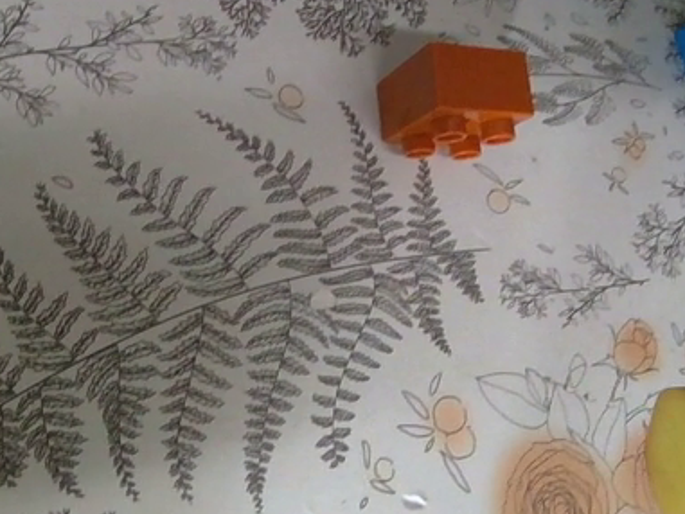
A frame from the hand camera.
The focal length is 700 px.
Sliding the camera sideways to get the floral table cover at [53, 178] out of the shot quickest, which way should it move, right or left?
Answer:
right
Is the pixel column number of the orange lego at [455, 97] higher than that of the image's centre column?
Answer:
yes
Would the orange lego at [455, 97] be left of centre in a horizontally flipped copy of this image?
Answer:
yes
